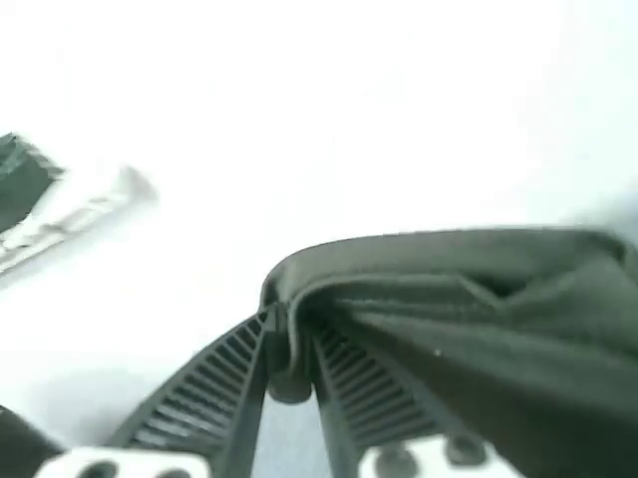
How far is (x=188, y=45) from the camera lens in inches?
18.08

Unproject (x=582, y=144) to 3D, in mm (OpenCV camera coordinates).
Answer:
(260, -93, 443)

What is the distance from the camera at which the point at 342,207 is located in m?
0.510

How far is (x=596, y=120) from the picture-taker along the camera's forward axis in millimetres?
428

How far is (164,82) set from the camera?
48.0 centimetres

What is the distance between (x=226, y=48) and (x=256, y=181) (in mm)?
140

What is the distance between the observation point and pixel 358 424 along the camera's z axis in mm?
86

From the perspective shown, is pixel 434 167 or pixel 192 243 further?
pixel 192 243

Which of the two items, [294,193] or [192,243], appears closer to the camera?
[294,193]

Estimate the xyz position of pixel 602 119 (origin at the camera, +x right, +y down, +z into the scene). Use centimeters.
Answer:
(27.0, -11.4, 42.7)

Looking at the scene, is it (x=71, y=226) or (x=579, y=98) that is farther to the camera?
(x=71, y=226)

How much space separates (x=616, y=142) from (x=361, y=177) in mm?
248

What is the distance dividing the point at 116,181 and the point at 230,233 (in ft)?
0.493

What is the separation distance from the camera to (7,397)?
2.705ft

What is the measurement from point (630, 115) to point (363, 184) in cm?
25.9

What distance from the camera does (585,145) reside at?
44.3 cm

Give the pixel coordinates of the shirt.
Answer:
[478, 309]

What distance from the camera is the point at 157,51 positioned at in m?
0.467
